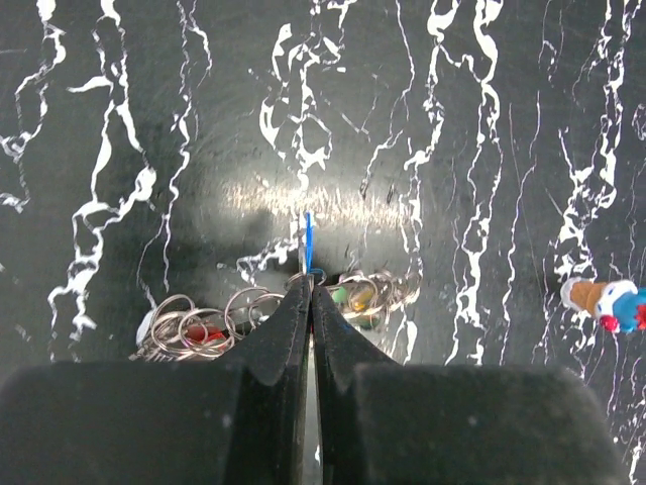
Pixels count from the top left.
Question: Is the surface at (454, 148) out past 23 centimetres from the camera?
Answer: Yep.

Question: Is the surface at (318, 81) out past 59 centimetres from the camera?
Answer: Nope.

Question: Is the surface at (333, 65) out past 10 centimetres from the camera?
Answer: Yep.

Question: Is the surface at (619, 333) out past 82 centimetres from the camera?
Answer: Nope.

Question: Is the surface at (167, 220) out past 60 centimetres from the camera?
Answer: Nope.

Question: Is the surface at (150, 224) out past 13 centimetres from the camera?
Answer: Yep.

